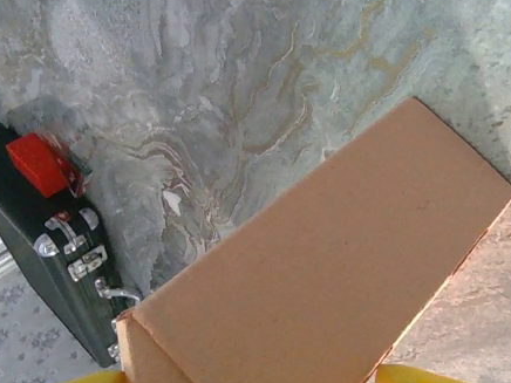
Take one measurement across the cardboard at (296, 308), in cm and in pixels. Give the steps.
Real size ≈ 4.1 cm
Opposite edges: (221, 242), (371, 373)
Size in the image = √((371 − 221)² + (373 − 242)²) = 199 px
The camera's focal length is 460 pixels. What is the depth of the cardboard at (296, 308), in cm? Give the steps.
Distance = focal length × real size / size in the image = 460 × 4.1 / 199 = 9.5 cm
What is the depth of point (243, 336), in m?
0.091
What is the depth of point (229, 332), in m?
0.091
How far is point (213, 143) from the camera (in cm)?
22.6
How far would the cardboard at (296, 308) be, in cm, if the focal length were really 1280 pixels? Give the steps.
Distance = focal length × real size / size in the image = 1280 × 4.1 / 199 = 26.4 cm
